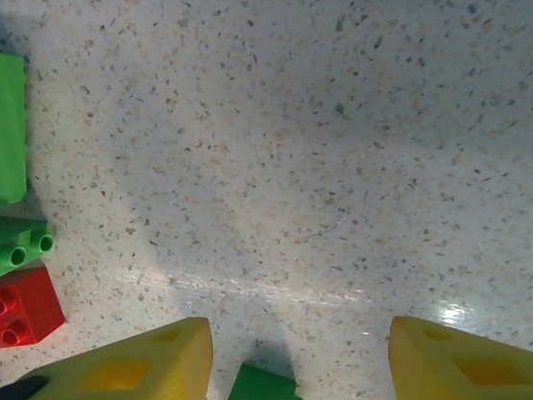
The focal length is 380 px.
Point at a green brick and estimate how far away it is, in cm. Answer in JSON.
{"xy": [14, 242], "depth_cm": 16.2}
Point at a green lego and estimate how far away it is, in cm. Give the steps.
Pixel: (3, 70)
Opposite edges: (4, 54), (4, 204)
Apparent size = 204 - 54 = 150 px
Physical size ≈ 6.2 cm
Distance = focal length × physical size / apparent size = 380 × 6.2 / 150 = 15.7 cm
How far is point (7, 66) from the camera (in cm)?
15.2
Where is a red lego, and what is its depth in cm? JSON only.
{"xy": [22, 312], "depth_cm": 17.3}
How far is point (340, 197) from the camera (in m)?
0.160
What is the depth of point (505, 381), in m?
0.069
